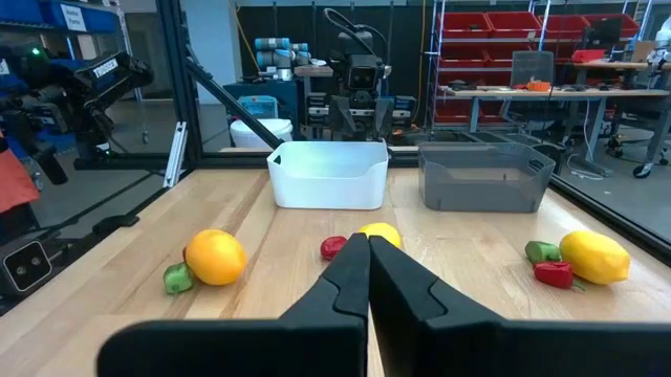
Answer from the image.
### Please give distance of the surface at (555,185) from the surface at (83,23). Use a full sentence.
distance from the surface at (555,185) to the surface at (83,23) is roughly 427.2 cm

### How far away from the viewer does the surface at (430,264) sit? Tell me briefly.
The scene depth at the surface at (430,264) is 41.2 cm.

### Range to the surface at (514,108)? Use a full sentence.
Relative to the camera, the surface at (514,108) sits at a depth of 349.7 cm.

